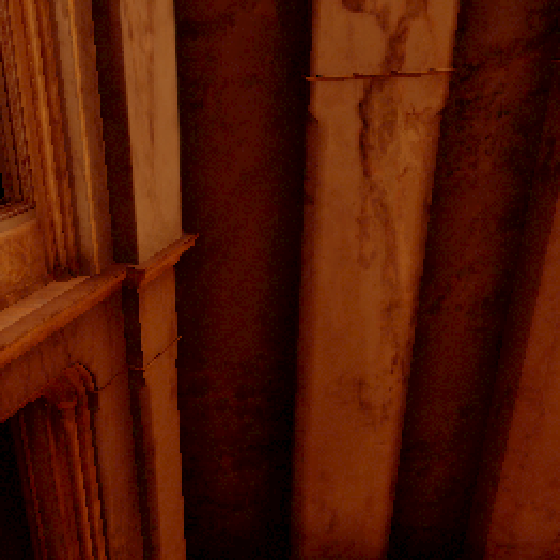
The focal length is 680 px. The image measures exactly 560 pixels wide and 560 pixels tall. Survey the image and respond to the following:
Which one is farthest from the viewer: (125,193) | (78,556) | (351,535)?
(351,535)

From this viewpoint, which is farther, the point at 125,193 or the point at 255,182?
the point at 255,182

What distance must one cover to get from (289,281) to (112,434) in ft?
8.70

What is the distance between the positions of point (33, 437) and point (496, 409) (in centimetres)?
515

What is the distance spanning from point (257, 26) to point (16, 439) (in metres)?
4.16

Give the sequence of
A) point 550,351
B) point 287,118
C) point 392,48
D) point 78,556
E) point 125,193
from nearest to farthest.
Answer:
point 125,193 < point 78,556 < point 392,48 < point 287,118 < point 550,351

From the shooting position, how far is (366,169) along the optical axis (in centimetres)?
664

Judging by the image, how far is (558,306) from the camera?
23.3 feet

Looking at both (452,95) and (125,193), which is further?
(452,95)

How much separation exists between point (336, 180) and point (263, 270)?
3.86 ft

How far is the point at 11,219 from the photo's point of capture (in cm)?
438

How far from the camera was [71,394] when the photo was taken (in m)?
5.08

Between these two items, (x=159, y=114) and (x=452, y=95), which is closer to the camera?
(x=159, y=114)

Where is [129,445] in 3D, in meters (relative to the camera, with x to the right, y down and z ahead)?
(-1.33, 1.47, 5.75)

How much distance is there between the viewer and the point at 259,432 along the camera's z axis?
7.82 meters

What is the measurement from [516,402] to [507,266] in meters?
1.41

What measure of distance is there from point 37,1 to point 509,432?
242 inches

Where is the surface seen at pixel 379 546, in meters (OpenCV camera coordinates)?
(1.15, 3.20, 8.12)

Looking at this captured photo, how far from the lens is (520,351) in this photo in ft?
24.5

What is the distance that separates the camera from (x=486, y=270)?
7.54 m

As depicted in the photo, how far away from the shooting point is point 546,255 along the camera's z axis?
7030mm

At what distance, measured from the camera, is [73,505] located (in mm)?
5348

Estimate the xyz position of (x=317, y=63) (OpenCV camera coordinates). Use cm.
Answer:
(25, -179, 629)
